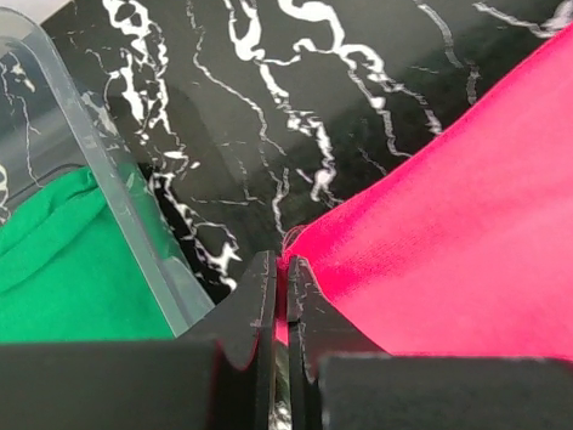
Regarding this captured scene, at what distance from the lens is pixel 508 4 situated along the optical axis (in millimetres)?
270

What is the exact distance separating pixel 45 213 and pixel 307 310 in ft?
0.884

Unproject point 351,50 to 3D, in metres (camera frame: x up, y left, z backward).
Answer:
(0.102, -0.040, -0.291)

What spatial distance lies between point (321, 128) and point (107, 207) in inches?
5.70

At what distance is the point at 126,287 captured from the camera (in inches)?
11.99

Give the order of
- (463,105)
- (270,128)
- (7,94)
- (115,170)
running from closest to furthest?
(115,170)
(463,105)
(270,128)
(7,94)

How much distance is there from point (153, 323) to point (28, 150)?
159 mm

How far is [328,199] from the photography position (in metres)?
0.299

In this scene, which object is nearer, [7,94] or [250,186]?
[250,186]

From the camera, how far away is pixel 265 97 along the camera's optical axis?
304 millimetres

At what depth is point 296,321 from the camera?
0.306 ft

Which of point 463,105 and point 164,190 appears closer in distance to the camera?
point 463,105

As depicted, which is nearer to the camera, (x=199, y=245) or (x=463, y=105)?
(x=463, y=105)

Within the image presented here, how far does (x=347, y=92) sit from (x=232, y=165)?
0.087m

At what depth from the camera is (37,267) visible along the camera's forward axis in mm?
316

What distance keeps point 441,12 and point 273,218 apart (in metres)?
0.161

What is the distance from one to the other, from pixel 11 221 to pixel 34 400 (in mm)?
336

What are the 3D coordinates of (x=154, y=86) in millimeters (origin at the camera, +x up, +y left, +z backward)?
(87, 89, -320)

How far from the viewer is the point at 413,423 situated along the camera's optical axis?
1.23 inches

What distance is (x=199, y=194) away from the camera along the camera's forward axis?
316 millimetres

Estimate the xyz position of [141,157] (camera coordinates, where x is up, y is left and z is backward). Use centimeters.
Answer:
(4.0, 9.9, -32.4)

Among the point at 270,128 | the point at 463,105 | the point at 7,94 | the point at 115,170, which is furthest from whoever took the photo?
the point at 7,94

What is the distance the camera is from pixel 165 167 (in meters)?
0.320
